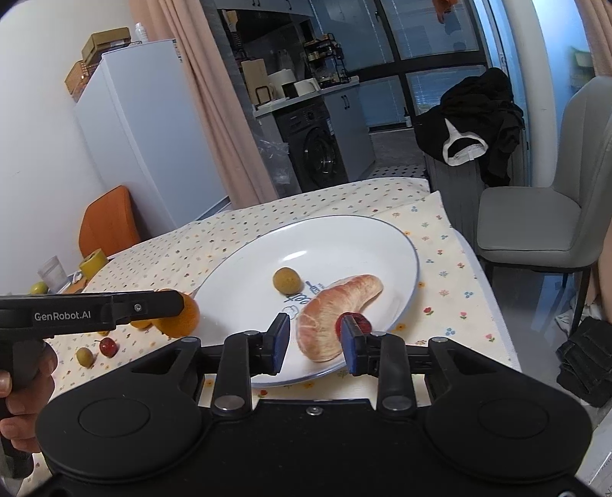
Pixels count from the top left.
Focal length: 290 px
Input: the small brown-yellow fruit located at [287, 282], width
Output: 1.1 inches
Input: Estimate, in the real 3D scene, the distance from the small brown-yellow fruit located at [287, 282] to the plate located at [328, 249].
Output: 2.4 inches
